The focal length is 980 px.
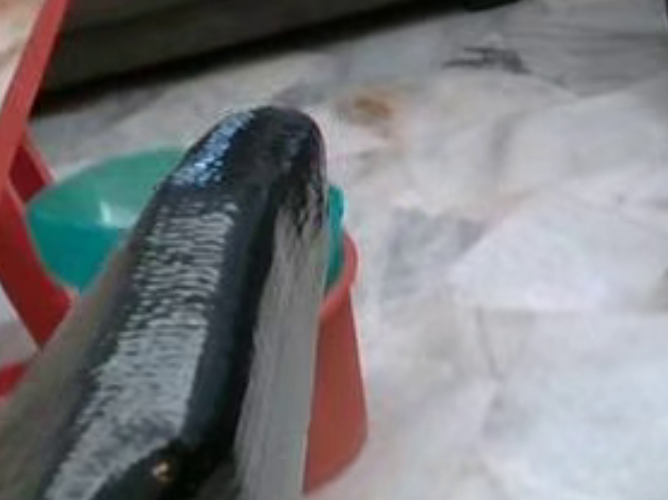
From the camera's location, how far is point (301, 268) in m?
0.076

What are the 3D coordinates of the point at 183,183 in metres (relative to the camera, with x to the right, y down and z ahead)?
(-0.011, -0.005, 0.074)

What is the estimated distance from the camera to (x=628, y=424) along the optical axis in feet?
3.572

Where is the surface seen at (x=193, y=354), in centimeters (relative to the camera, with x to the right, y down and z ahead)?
(-0.8, 0.6, 5.9)

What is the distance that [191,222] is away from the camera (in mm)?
68

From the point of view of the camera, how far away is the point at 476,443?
1.117 meters

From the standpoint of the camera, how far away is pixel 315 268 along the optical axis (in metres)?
0.086

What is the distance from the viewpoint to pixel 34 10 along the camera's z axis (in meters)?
0.504

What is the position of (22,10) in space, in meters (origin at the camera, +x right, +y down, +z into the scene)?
(-0.158, -0.123, 0.508)

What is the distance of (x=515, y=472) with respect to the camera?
1.071 metres

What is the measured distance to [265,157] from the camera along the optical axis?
3.04 inches

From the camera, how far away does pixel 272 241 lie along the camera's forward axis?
0.068 m
